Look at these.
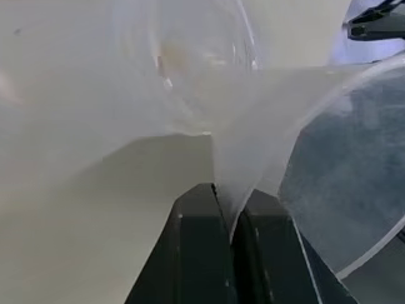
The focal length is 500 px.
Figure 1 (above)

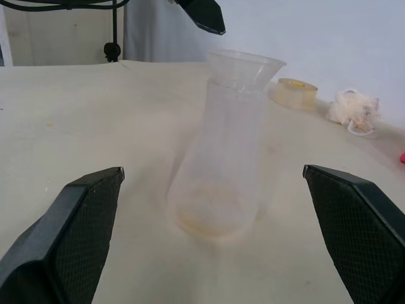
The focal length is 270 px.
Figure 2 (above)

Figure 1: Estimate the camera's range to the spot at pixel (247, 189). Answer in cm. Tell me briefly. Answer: I'd say 8.2 centimetres.
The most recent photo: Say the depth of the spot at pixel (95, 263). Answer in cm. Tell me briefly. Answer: Close to 7.2 centimetres.
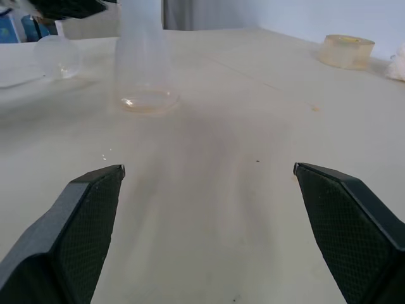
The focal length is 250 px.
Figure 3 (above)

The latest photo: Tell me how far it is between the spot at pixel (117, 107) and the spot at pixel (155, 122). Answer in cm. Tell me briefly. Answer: My estimate is 6.5 centimetres.
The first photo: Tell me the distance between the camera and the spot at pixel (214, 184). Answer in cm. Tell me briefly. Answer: 9.1 centimetres, roughly.
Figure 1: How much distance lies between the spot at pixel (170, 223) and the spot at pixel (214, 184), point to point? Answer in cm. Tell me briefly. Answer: It's about 1.7 centimetres.
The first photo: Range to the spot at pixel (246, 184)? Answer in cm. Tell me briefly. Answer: The depth is 8.3 centimetres.
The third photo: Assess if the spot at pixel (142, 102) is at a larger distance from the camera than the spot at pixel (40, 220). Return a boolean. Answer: true
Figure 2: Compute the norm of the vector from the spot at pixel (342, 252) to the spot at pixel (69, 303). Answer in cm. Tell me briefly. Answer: Roughly 7.3 centimetres in a straight line.
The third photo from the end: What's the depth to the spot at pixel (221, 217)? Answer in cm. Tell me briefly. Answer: I'd estimate 7.5 centimetres.
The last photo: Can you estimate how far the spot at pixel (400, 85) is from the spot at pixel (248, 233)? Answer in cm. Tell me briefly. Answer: ~49.6 centimetres
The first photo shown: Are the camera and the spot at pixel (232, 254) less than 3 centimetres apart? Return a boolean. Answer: false
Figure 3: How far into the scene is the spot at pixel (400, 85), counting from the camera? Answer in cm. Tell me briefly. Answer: Somewhere near 46.9 centimetres.
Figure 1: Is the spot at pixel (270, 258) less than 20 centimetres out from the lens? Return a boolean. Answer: true
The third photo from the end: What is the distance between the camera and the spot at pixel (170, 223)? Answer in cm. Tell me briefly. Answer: About 7.5 centimetres.
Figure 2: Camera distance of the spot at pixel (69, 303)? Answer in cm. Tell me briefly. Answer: The depth is 6.0 centimetres.
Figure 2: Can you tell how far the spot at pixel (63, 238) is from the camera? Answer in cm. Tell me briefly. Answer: 5.8 centimetres.
